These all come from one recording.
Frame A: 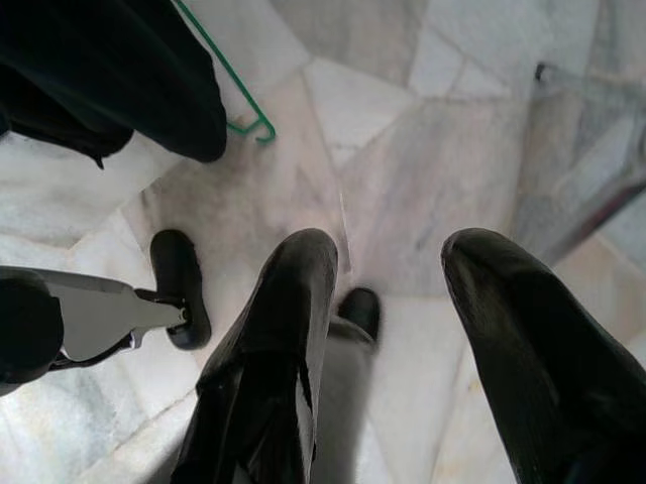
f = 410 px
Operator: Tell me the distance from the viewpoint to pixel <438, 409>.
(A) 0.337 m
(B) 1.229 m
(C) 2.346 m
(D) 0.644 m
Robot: (D)
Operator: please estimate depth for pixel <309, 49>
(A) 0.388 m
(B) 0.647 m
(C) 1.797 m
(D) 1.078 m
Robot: (B)
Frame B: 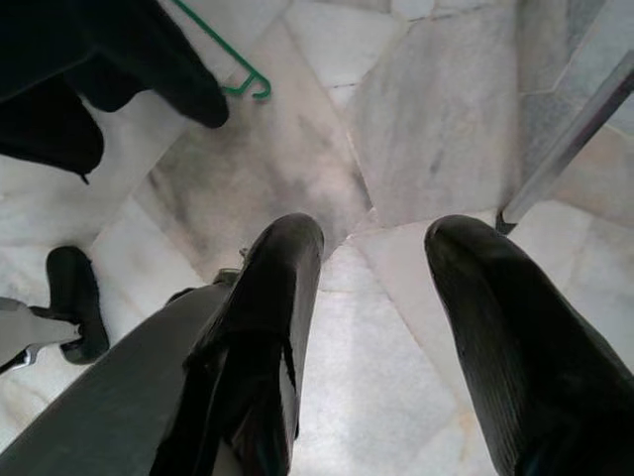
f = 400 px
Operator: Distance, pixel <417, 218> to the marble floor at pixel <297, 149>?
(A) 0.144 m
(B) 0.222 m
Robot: (B)
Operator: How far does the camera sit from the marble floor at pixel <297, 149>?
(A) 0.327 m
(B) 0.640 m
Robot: (B)
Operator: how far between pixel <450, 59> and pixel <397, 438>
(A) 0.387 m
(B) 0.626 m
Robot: (B)
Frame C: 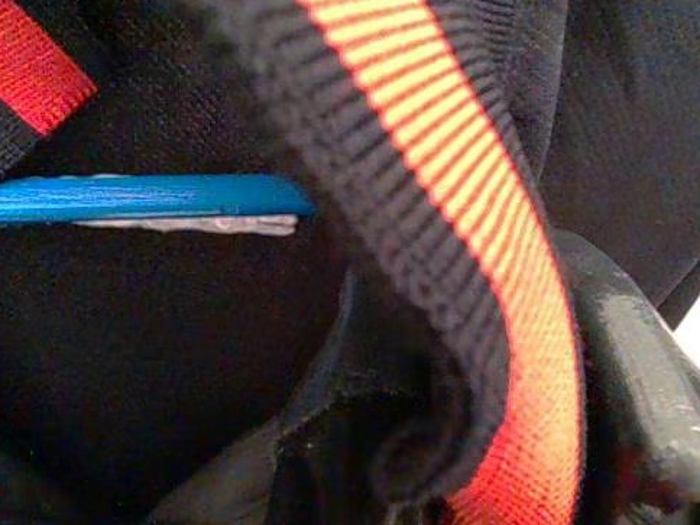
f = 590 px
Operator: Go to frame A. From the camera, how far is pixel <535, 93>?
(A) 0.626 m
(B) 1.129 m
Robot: (A)
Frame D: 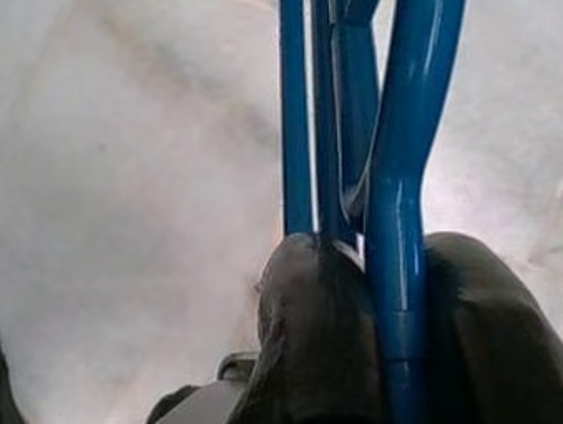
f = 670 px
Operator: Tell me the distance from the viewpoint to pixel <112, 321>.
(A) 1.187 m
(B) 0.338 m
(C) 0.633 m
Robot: (C)
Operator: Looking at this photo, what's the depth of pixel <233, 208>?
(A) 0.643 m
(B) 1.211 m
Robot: (A)
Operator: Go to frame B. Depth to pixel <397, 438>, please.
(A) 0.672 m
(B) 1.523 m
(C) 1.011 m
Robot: (A)
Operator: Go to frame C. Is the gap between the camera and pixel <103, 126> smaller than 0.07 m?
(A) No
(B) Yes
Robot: (A)
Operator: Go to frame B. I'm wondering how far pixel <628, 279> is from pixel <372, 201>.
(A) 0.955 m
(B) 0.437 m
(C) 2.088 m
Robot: (B)
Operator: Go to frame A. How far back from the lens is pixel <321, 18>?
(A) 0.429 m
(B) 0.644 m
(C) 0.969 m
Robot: (B)
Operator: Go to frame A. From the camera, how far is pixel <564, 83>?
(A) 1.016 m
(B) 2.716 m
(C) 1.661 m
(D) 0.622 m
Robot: (D)
